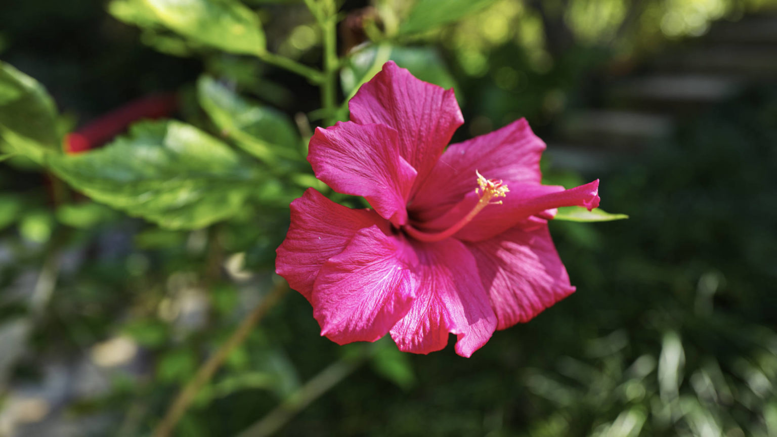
Please estimate the real-world length of the green stem at 293,67, taking its longest visible dimension. [centimetres] Return JSON.
Answer:
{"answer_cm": 2.9}
What does the green leaf at 163,175 measure across? [centimetres] Return JSON.
Answer:
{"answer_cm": 4.4}
Depth reading at the green leaf at 163,175? [centimetres] Return JSON.
Answer:
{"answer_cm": 24.1}
The yellow stamen at 484,201 — depth? [centimetres] Return JSON.
Answer:
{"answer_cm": 20.7}
When you look at this photo, can you tell me which of the two, the green stem at 293,67 or the hibiscus petal at 514,208, is positioned farther away from the camera that took it? Return JSON.
Answer:
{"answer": "green stem"}
Give me a length estimate for the hibiscus petal at 514,208. [centimetres] Return JSON.
Answer:
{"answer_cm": 6.6}
In three-dimensional space, how far apart are the hibiscus petal at 514,208 and the yellow stamen at 484,201? [centimetres] Return JSON.
Answer:
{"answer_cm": 1.1}
